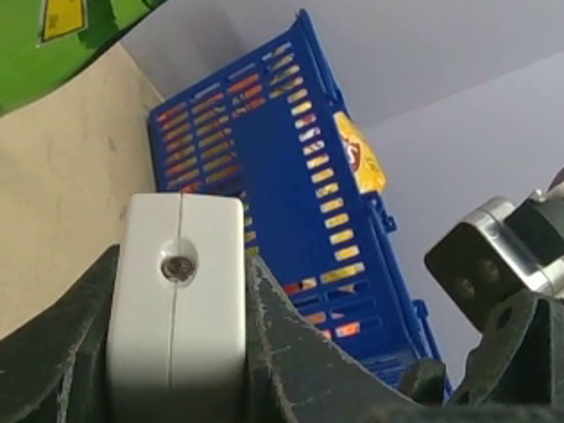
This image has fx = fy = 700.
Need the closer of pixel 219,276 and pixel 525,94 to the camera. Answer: pixel 219,276
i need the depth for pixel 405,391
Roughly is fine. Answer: 28 cm
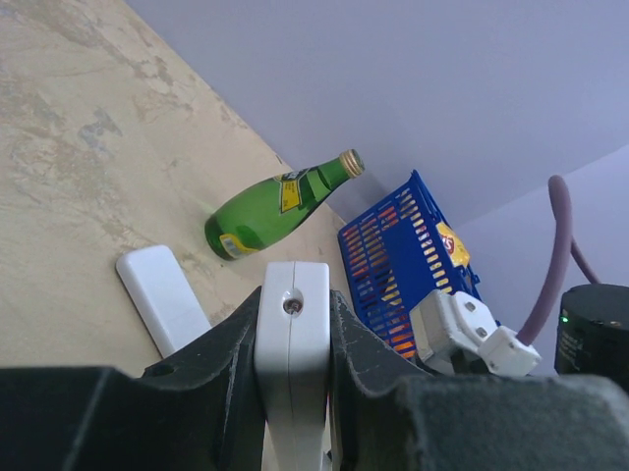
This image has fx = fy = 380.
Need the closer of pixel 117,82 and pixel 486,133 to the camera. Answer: pixel 117,82
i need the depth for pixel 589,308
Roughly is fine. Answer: 21 cm
